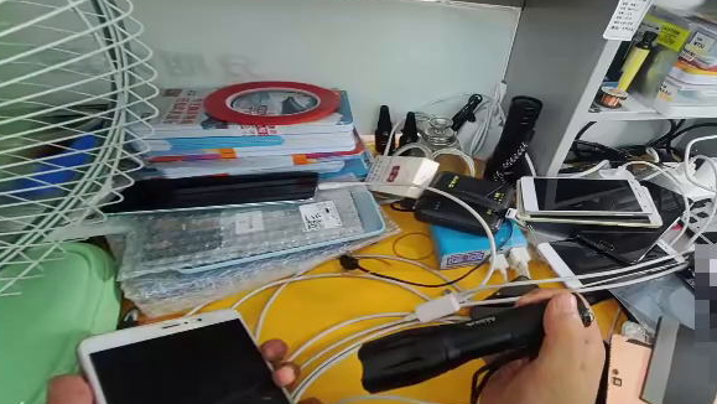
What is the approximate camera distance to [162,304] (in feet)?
1.326

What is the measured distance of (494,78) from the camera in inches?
18.96

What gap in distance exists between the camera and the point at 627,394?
25.0 cm

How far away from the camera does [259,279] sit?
0.408 meters

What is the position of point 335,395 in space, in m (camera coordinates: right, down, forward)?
(-0.009, 0.173, 0.314)

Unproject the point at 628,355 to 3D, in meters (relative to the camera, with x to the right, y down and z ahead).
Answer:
(0.200, 0.160, 0.270)

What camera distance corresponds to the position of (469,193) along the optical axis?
15.41 inches

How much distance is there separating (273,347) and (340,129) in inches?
10.45

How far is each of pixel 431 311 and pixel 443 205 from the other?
4.88 inches

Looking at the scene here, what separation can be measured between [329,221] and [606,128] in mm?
401

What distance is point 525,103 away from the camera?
37.0 centimetres

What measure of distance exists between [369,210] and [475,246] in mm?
121

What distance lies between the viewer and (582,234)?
371 millimetres

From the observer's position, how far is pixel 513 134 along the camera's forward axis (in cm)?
40.3

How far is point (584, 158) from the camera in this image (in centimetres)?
52.6

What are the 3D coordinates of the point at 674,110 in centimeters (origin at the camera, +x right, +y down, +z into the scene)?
(32.4, -12.7, 33.0)
